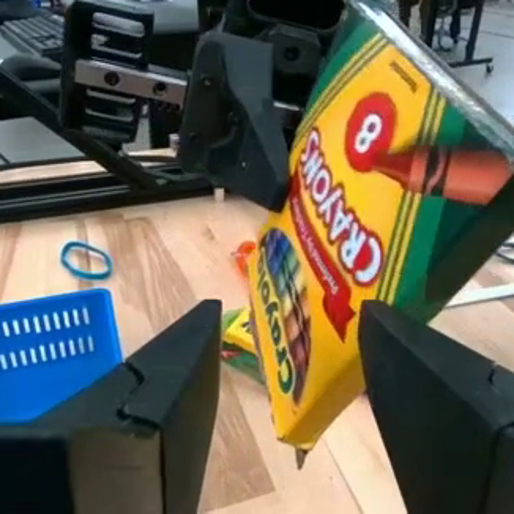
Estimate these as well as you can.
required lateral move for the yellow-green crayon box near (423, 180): right
